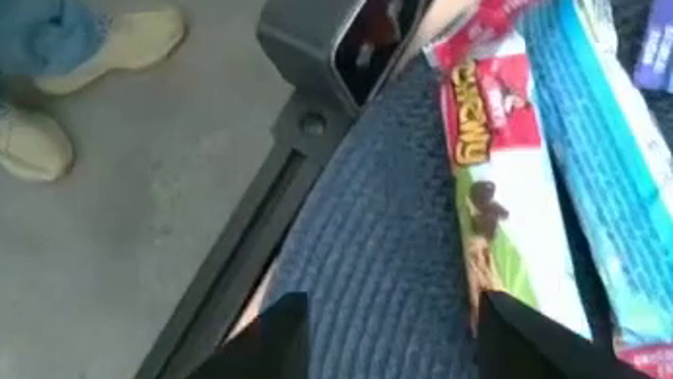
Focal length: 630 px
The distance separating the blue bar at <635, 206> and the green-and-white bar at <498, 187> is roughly 1.5 in.
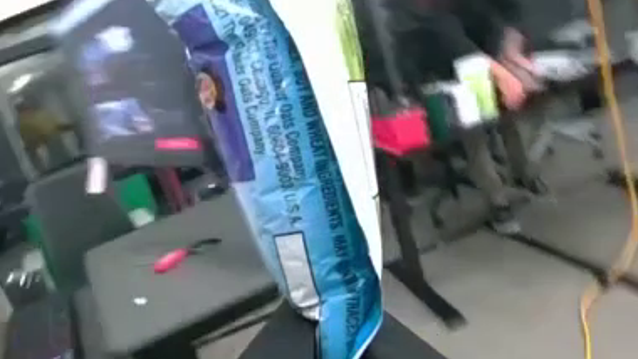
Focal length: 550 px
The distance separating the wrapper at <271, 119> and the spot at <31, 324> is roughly 45.4 in.
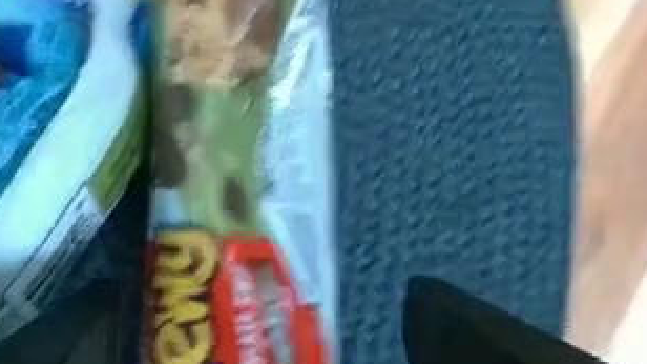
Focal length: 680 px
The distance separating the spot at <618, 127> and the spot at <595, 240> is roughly 1.3 in.
